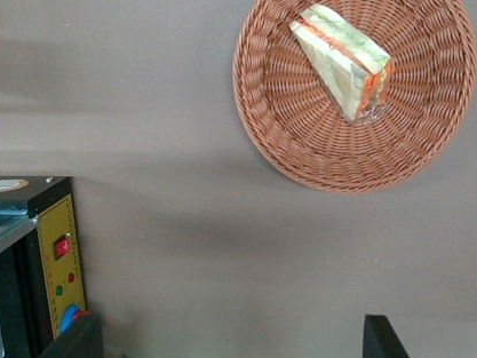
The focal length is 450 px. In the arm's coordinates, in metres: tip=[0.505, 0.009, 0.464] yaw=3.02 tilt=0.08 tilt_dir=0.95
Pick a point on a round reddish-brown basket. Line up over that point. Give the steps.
Round reddish-brown basket: at (278, 133)
Spot straight below the gripper: (271, 142)
Gap right in the picture ≈ 0.009 m
Gap up in the picture ≈ 0.010 m
Picture right, in the arm's axes = (cos(yaw), sin(yaw)) = (cos(3.02), sin(3.02)) = (-0.993, 0.121)
Picture up, in the arm's axes = (-sin(yaw), cos(yaw)) = (-0.121, -0.993)
Move = gap right × picture right + gap up × picture up = 0.009 × (-0.993, 0.121) + 0.010 × (-0.121, -0.993) = (-0.010, -0.009) m
New position = tip + move = (0.505, 0.009) + (-0.010, -0.009) = (0.495, 0.000) m
Distance to move = √((-0.010)² + (-0.009)²) = 0.013 m
Already lined up (within 0.02 m)? 0.013 < 0.02, so yes
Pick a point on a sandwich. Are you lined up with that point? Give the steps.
Sandwich: at (344, 62)
Spot straight below the gripper: (271, 142)
Gap right in the picture ≈ 0.082 m
Gap up in the picture ≈ 0.099 m
Picture right, in the arm's axes = (cos(yaw), sin(yaw)) = (cos(3.02), sin(3.02)) = (-0.993, 0.121)
Picture up, in the arm's axes = (-sin(yaw), cos(yaw)) = (-0.121, -0.993)
Move = gap right × picture right + gap up × picture up = 0.082 × (-0.993, 0.121) + 0.099 × (-0.121, -0.993) = (-0.093, -0.088) m
New position = tip + move = (0.505, 0.009) + (-0.093, -0.088) = (0.412, -0.079) m
Distance to move = √((-0.093)² + (-0.088)²) = 0.128 m
Lined up (within 0.02 m)? 0.128 ≥ 0.02, so no
